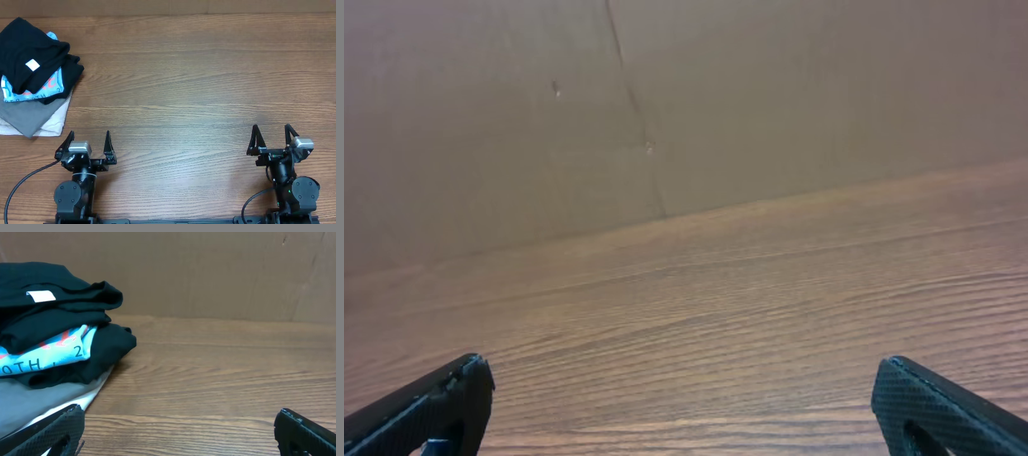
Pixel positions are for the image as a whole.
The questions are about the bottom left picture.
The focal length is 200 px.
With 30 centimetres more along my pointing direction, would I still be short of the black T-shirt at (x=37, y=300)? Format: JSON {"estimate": false}
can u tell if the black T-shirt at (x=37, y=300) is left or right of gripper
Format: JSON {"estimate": "left"}
